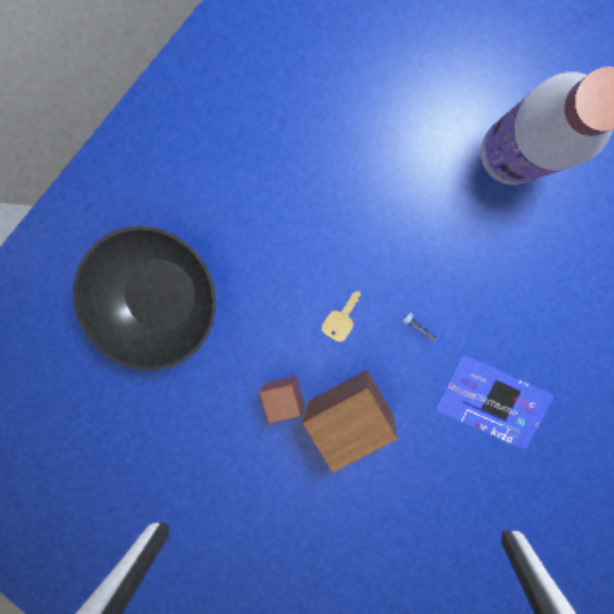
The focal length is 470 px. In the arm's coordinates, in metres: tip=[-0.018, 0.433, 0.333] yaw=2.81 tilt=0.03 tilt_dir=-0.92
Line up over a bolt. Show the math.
Bolt: at (418, 327)
Where the gripper would land: (354, 330)
Gap right in the picture ≈ 0.053 m
Gap up in the picture ≈ 0.006 m
Picture right, in the arm's axes = (cos(yaw), sin(yaw)) = (cos(2.81), sin(2.81)) = (-0.946, 0.326)
Picture up, in the arm's axes = (-sin(yaw), cos(yaw)) = (-0.326, -0.946)
Move = gap right * picture right + gap up * picture up = 0.053 * (-0.946, 0.326) + 0.006 * (-0.326, -0.946) = (-0.052, 0.012) m
Goal = tip + move = (-0.018, 0.433) + (-0.052, 0.012) = (-0.070, 0.445) m
Length of the move = sqrt((-0.052)^2 + 0.012^2) = 0.053 m
Lined up before moving (within 0.02 m)? 0.053 >= 0.02, so no
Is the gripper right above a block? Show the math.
Block: at (350, 421)
Where the gripper would land: (354, 330)
Gap right in the picture ≈ -0.002 m
Gap up in the picture ≈ -0.060 m
Picture right, in the arm's axes = (cos(yaw), sin(yaw)) = (cos(2.81), sin(2.81)) = (-0.946, 0.326)
Picture up, in the arm's axes = (-sin(yaw), cos(yaw)) = (-0.326, -0.946)
Move = gap right * picture right + gap up * picture up = -0.002 * (-0.946, 0.326) + (-0.060) * (-0.326, -0.946) = (0.021, 0.056) m
Goal = tip + move = (-0.018, 0.433) + (0.021, 0.056) = (0.003, 0.489) m
Length of the move = sqrt(0.021^2 + 0.056^2) = 0.060 m
Lined up (within 0.02 m)? 0.060 >= 0.02, so no
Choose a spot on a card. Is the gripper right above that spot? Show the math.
Card: at (494, 402)
Where the gripper would land: (354, 330)
Gap right in the picture ≈ 0.121 m
Gap up in the picture ≈ -0.060 m
Picture right, in the arm's axes = (cos(yaw), sin(yaw)) = (cos(2.81), sin(2.81)) = (-0.946, 0.326)
Picture up, in the arm's axes = (-sin(yaw), cos(yaw)) = (-0.326, -0.946)
Move = gap right * picture right + gap up * picture up = 0.121 * (-0.946, 0.326) + (-0.060) * (-0.326, -0.946) = (-0.095, 0.096) m
Goal = tip + move = (-0.018, 0.433) + (-0.095, 0.096) = (-0.113, 0.529) m
Length of the move = sqrt((-0.095)^2 + 0.096^2) = 0.135 m
Lined up (within 0.02 m)? 0.135 >= 0.02, so no
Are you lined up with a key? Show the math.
Key: at (340, 320)
Where the gripper would land: (354, 330)
Gap right in the picture ≈ -0.012 m
Gap up in the picture ≈ 0.010 m
Picture right, in the arm's axes = (cos(yaw), sin(yaw)) = (cos(2.81), sin(2.81)) = (-0.946, 0.326)
Picture up, in the arm's axes = (-sin(yaw), cos(yaw)) = (-0.326, -0.946)
Move = gap right * picture right + gap up * picture up = -0.012 * (-0.946, 0.326) + 0.010 * (-0.326, -0.946) = (0.008, -0.013) m
Goal = tip + move = (-0.018, 0.433) + (0.008, -0.013) = (-0.010, 0.420) m
Length of the move = sqrt(0.008^2 + (-0.013)^2) = 0.015 m
Lined up (within 0.02 m)? 0.015 < 0.02, so yes
